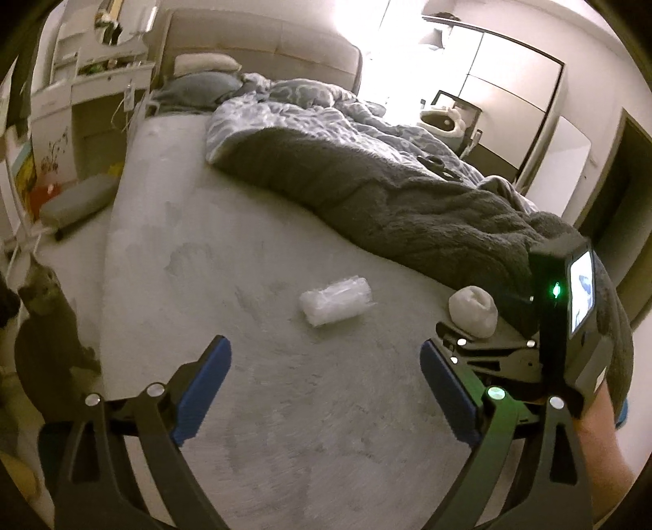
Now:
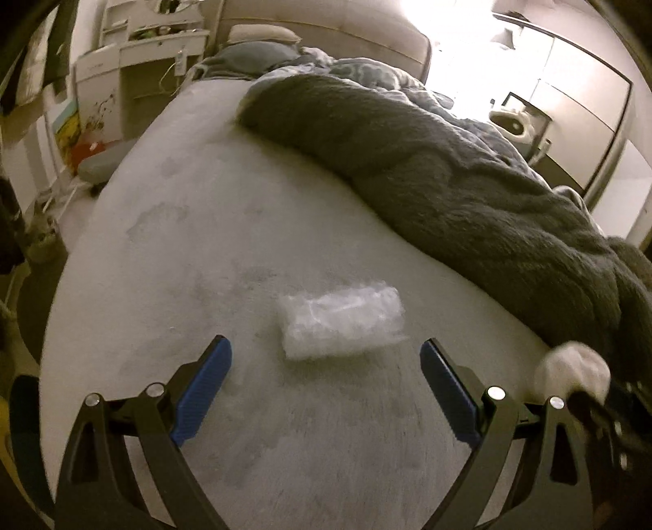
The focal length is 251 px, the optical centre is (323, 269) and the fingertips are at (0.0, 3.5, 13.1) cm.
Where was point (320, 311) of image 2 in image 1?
[328, 295]
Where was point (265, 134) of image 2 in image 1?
[240, 177]
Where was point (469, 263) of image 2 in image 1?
[407, 256]
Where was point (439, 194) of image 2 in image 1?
[380, 212]
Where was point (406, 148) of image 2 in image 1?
[355, 184]
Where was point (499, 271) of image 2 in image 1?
[429, 258]
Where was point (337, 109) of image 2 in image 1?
[304, 159]
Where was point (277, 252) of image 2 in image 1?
[285, 269]
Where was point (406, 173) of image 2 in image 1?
[356, 202]
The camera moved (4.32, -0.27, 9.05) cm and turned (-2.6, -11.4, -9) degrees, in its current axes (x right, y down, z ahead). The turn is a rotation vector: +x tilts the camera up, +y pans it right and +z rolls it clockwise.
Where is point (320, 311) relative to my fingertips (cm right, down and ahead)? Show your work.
In image 1: (328, 295)
Lens distortion: small
With the camera's turn undone = (328, 295) rotated by (2.6, 11.4, 9) degrees = (375, 288)
Disparity in x = 375 − 320 = 55 px
Pixels from centre = 375 − 323 = 52 px
Depth = (focal length × move right − pixels from centre × move ahead) ÷ disparity = (251 × 4.32 − 52 × 9.05) ÷ 55 = (1084.32 − 470.6) ÷ 55 = 613.72 ÷ 55 = 11.2 cm
Right of the camera = (x − centre x) × depth ÷ focal length = (320 − 323) × 11.2 ÷ 251 = -0.1 cm
Down from the camera = (y − centre y) × depth ÷ focal length = (311 − 269) × 11.2 ÷ 251 = 1.9 cm
From the fingertips = (right, down, depth) − fingertips = (-0.1, 1.9, 11.2) − (0.0, 3.5, 13.1) = (-0.1, -1.6, -1.9) cm
Is that point where the fingertips would close? no
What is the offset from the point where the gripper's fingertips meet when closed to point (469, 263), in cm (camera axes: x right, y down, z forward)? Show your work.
In image 1: (407, 256)
Lens distortion: too large to triangulate
Estimated depth ≈ 18.5 cm
Right of the camera ≈ 12.2 cm
Down from the camera ≈ -0.5 cm
From the fingertips = (right, down, depth) − fingertips = (12.2, -0.5, 18.5) − (0.0, 3.5, 13.1) = (12.2, -4.0, 5.4) cm
Is that point where the fingertips would close? no
